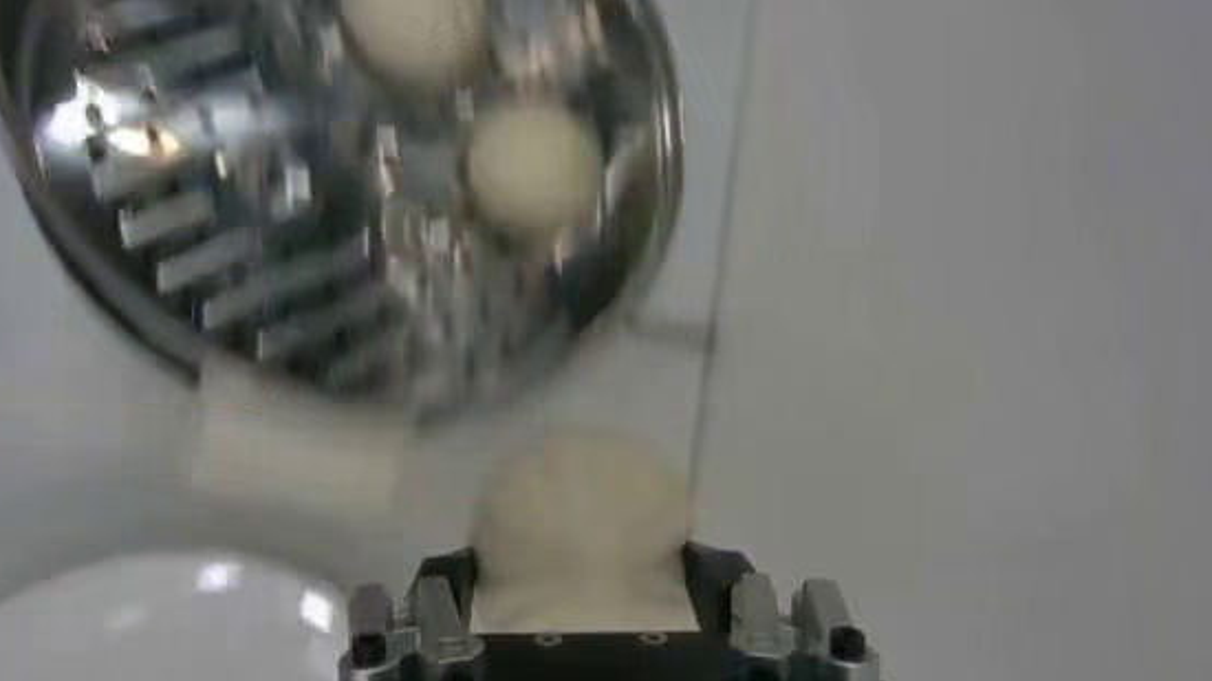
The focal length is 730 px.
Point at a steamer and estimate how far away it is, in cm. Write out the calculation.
Pixel: (303, 181)
Edge pixels: (29, 203), (682, 203)
Apparent span = 682 - 29 = 653 px
Actual span ≈ 28.7 cm
Depth = focal length * actual span / apparent span = 730 * 28.7 / 653 = 32.1 cm
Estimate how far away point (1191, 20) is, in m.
1.006
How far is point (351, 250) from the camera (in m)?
0.362
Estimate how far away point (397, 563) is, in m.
0.491
